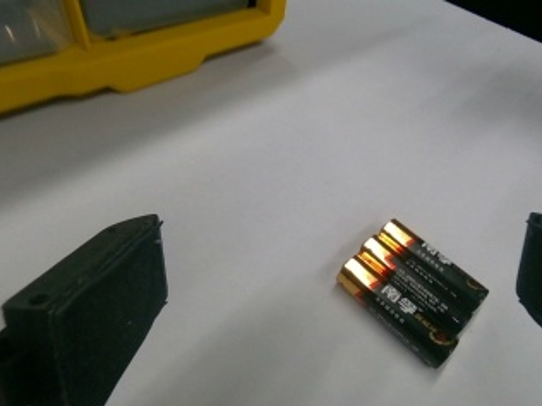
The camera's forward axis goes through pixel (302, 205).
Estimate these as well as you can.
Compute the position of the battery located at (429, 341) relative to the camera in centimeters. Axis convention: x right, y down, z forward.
(4.6, 4.9, 13.5)

